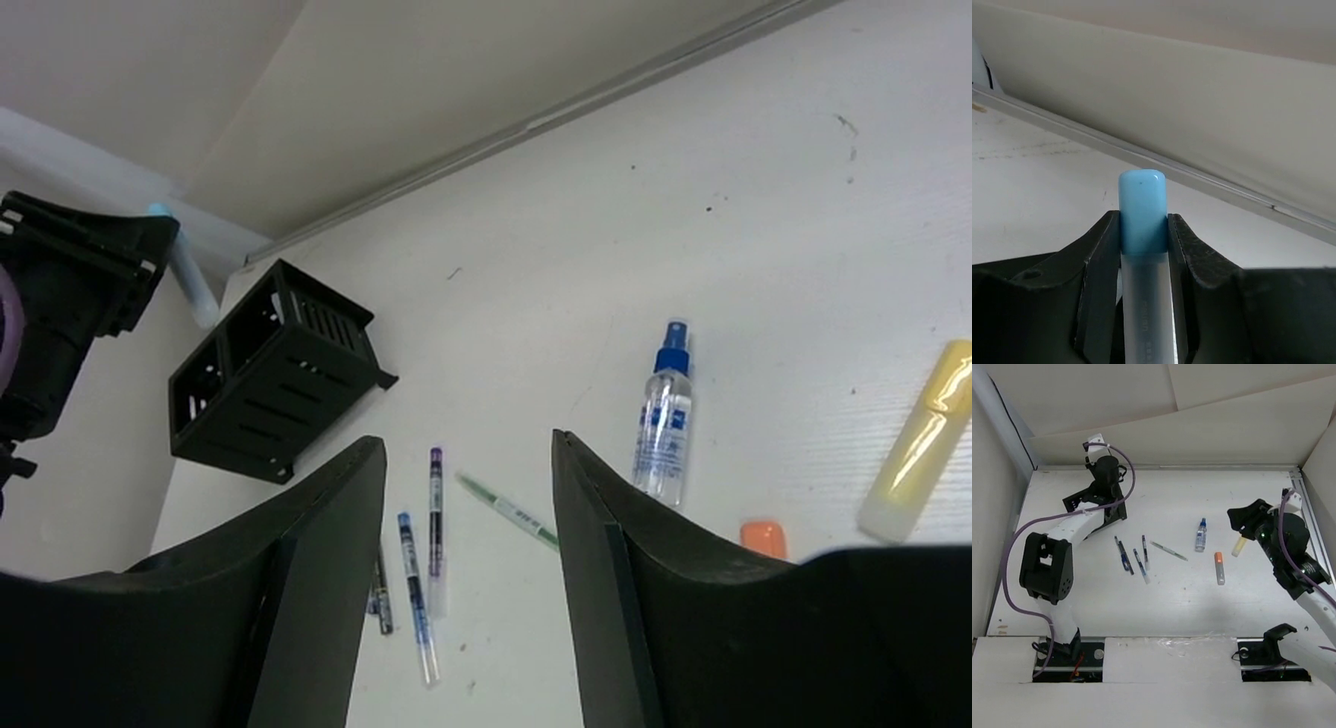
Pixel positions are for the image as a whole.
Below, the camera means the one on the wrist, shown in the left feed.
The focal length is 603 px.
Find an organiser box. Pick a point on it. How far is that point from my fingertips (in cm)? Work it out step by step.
Where the fingertips would meet: pixel (468, 446), depth ≈ 14.9 cm
Organiser box: pixel (272, 376), depth ≈ 54.3 cm
Ahead = object depth − fingertip depth = 54.3 − 14.9 = 39.4 cm
Right of the fingertips ≈ -19.1 cm
Down from the fingertips ≈ -1.2 cm
Total distance = √(ahead² + right² + down²) = √(39.4² + (-19.1)² + (-1.2)²) = 43.8 cm
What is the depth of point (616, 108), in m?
0.572
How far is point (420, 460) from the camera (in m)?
0.552
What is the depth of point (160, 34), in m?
0.611
